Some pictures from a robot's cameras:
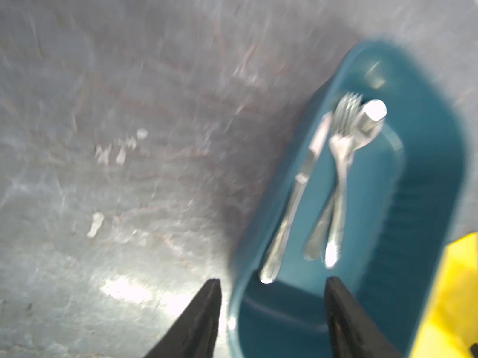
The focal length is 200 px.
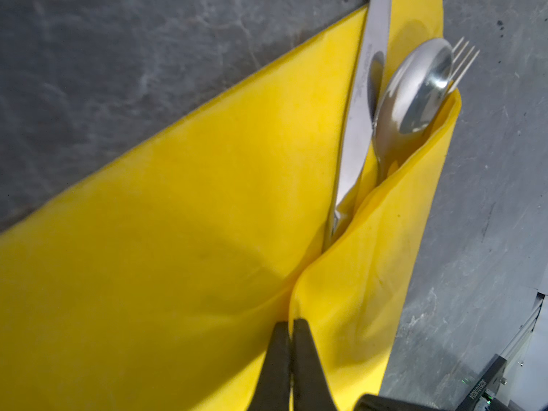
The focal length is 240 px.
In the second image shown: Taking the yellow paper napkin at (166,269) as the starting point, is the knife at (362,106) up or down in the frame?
Up
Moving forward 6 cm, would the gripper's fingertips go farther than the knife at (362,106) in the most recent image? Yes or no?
Yes
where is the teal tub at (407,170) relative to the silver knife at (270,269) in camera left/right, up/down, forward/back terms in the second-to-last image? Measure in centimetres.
16.2 cm right, 8.7 cm up and 5.0 cm forward
